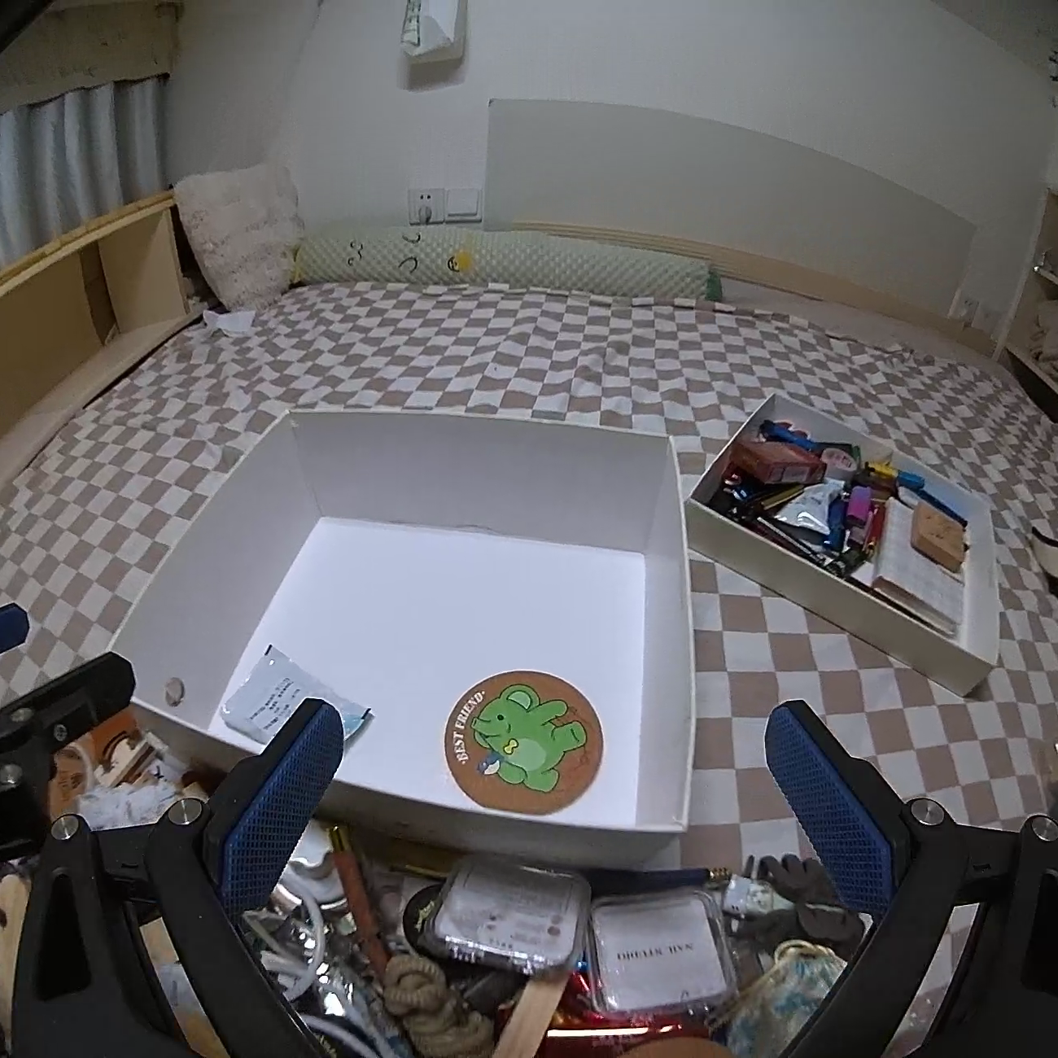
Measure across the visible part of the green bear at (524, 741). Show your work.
True size ≈ 9.9 cm
Opposite edges: (443, 732), (602, 751)
Size in pixels = √((602 − 443)² + (751 − 732)²) = 160 px
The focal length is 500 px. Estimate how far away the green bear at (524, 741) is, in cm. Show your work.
Distance from the camera = focal length × true size / size in pixels = 500 × 9.9 / 160 = 30.9 cm
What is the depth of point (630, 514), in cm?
38.7
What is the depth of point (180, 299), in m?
0.690
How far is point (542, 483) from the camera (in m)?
0.376
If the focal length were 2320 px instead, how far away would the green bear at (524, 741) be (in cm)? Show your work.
Distance from the camera = focal length × true size / size in pixels = 2320 × 9.9 / 160 = 143.6 cm
